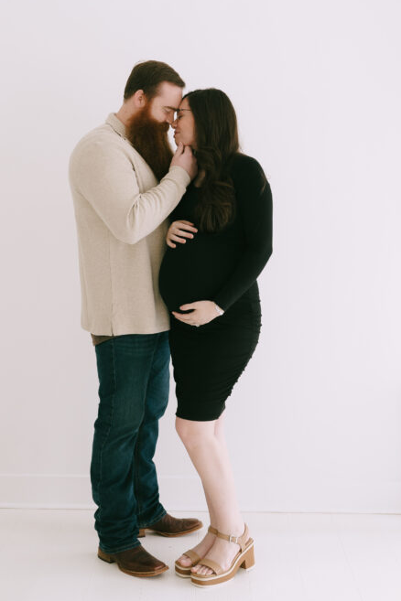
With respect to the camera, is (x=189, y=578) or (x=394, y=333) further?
(x=394, y=333)

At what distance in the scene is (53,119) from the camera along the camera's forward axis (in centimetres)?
277

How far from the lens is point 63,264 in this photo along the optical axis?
9.38 ft

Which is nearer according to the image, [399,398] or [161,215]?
[161,215]

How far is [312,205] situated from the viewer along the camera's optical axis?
279 centimetres

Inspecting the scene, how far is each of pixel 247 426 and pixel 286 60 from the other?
1.40 metres

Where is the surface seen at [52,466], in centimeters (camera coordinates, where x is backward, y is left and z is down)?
(-296, 59, 66)

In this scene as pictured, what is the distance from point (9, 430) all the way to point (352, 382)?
137cm

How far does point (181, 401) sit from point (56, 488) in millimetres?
880

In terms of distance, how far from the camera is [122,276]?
7.62 feet

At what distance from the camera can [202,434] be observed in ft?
7.79

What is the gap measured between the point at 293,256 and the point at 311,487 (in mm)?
905

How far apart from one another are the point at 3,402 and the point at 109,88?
1302 millimetres

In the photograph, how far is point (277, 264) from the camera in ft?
9.26

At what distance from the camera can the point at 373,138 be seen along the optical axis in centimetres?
277

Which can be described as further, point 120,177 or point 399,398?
point 399,398

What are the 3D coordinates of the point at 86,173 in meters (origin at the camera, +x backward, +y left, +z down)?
(-2.24, 0.35, -0.39)

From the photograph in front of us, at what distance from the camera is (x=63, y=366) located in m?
2.92

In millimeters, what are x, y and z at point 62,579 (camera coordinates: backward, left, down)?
(-2405, 443, 895)

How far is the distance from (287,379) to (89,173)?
1.18 metres

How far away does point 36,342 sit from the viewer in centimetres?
291
